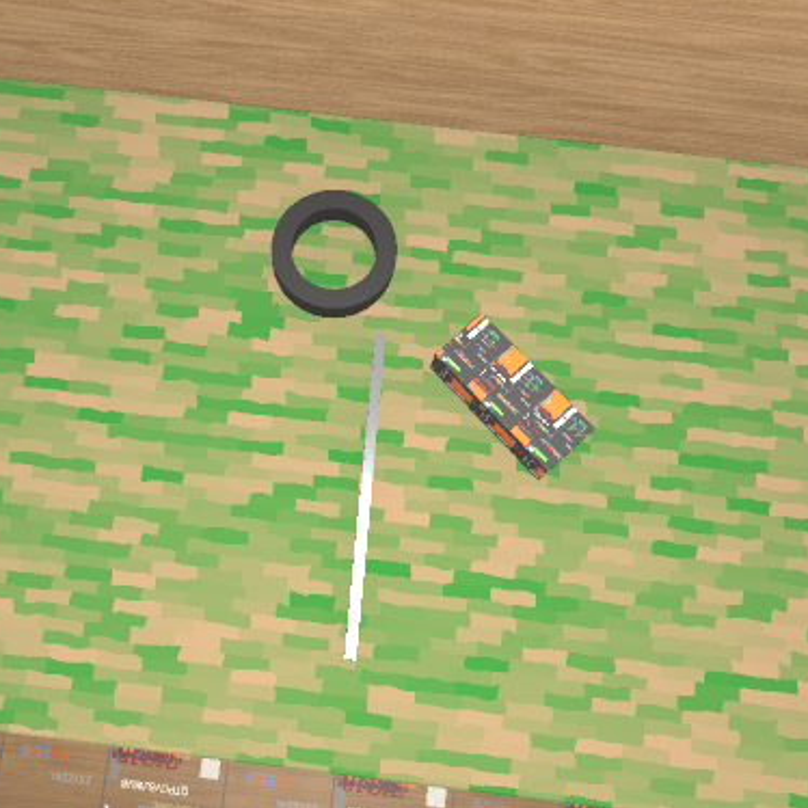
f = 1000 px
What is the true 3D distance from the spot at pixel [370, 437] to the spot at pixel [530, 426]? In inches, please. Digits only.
5
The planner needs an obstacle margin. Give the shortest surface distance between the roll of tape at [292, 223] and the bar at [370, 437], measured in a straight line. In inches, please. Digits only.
1
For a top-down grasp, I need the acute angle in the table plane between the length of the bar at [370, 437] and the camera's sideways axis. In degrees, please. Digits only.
85
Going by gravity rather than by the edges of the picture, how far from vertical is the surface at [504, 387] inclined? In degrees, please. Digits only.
90
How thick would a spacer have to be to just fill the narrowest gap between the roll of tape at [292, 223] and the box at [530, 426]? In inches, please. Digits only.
3
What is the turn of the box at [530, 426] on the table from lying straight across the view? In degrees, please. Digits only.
47
